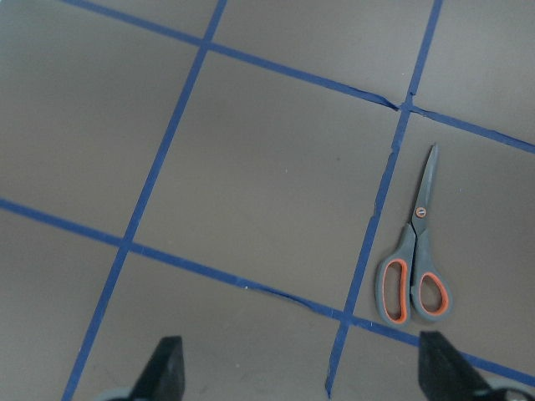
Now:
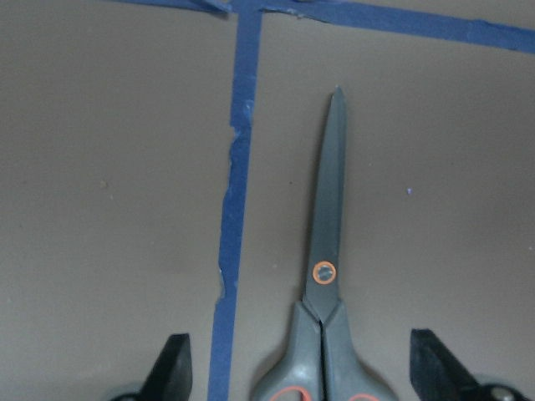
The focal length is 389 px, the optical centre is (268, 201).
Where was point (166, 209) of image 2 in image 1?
[360, 173]
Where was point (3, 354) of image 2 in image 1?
[279, 215]
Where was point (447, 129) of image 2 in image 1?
[478, 168]
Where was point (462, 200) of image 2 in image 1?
[483, 198]
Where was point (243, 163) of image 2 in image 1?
[393, 162]
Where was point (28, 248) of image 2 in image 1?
[303, 175]
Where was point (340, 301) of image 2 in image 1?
[426, 227]
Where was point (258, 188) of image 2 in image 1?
[398, 173]
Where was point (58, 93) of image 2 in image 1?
[332, 123]
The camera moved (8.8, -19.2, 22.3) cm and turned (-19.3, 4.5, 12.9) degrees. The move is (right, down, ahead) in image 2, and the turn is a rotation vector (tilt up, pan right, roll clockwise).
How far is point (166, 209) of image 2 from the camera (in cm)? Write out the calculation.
Match in image 1: (360, 173)
Lens distortion: small
Without the rotation = (360, 173) rotated by (19.3, -4.5, -12.9) degrees = (311, 16)
Parallax in y = 16 - 209 = -193 px
Pixels from centre = 16 - 201 = -185 px
Depth = (focal length * move down - pixels from centre * move ahead) / parallax = (389 * (-19.2) - (-185) * 22.3) / (-193) = (-7468.8 - (-4125.5)) / (-193) = -3343.3 / (-193) = 17.3 cm
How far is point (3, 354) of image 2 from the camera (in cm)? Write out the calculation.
Match in image 1: (279, 215)
Lens distortion: small
Without the rotation = (279, 215) rotated by (19.3, -4.5, -12.9) degrees = (236, 82)
Parallax in y = 82 - 354 = -272 px
Pixels from centre = 82 - 201 = -119 px
Depth = (focal length * move down - pixels from centre * move ahead) / parallax = (389 * (-19.2) - (-119) * 22.3) / (-272) = (-7468.8 - (-2653.7)) / (-272) = -4815.1 / (-272) = 17.7 cm
